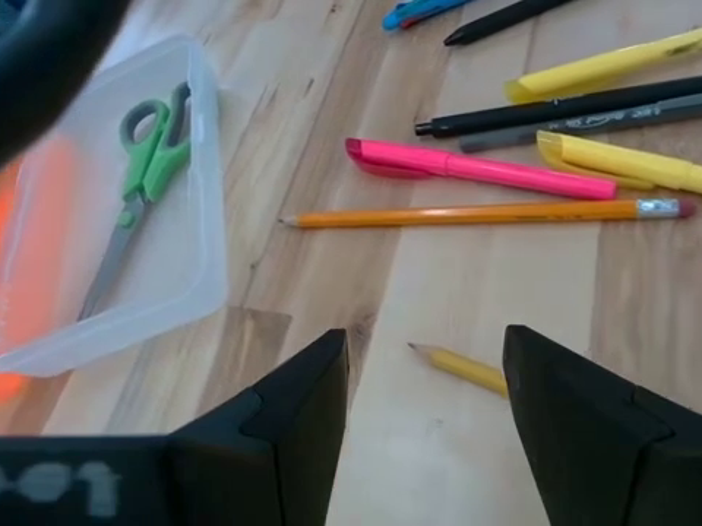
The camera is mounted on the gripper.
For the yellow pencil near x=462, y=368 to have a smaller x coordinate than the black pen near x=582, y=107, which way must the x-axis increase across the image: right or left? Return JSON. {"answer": "right"}
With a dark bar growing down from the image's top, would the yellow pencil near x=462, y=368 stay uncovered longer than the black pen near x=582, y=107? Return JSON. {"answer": "yes"}
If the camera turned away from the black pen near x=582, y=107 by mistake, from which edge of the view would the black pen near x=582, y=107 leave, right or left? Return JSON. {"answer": "right"}
